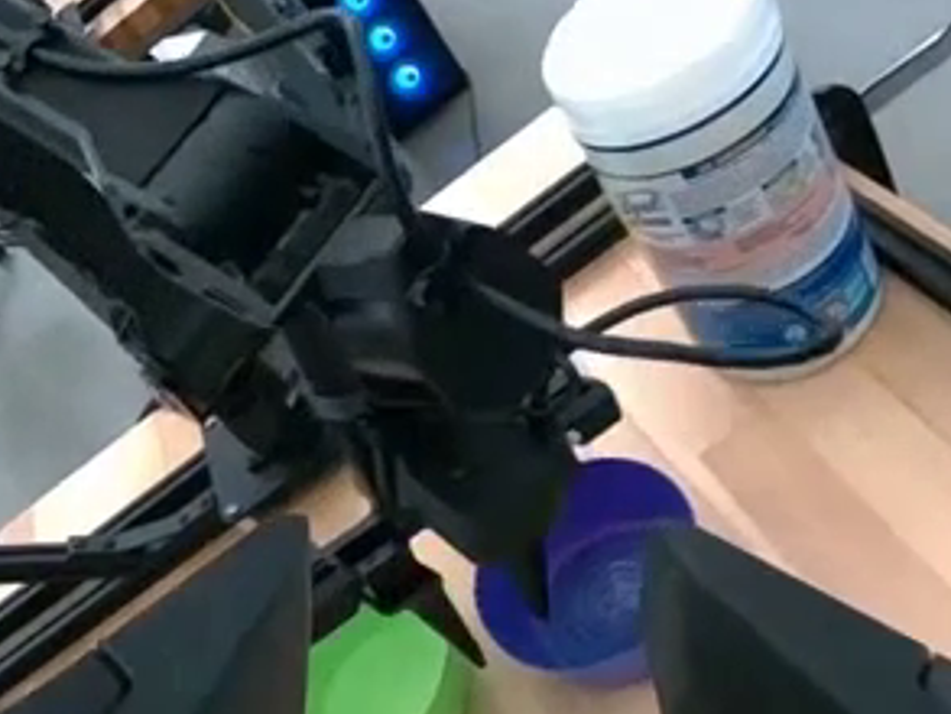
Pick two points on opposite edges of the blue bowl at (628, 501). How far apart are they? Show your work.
Real size ≈ 11.5 cm
Opposite edges: (549, 671), (608, 458)
Apparent size = √((608 − 549)² + (671 − 458)²) = 221 px
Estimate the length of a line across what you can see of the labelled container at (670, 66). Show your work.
Real size ≈ 9.7 cm
Opposite edges: (623, 221), (817, 115)
Apparent size = √((817 − 623)² + (221 − 115)²) = 221 px
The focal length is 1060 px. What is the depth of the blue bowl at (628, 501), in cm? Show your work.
Distance = focal length × real size / apparent size = 1060 × 11.5 / 221 = 55.2 cm
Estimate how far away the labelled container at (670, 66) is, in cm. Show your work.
Distance = focal length × real size / apparent size = 1060 × 9.7 / 221 = 46.5 cm
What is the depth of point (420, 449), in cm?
43.7
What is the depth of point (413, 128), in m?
2.760
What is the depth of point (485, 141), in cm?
255.3
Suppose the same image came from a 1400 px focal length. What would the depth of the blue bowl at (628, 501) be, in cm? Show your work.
Distance = focal length × real size / apparent size = 1400 × 11.5 / 221 = 72.9 cm
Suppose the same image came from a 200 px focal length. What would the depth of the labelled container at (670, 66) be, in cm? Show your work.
Distance = focal length × real size / apparent size = 200 × 9.7 / 221 = 8.8 cm
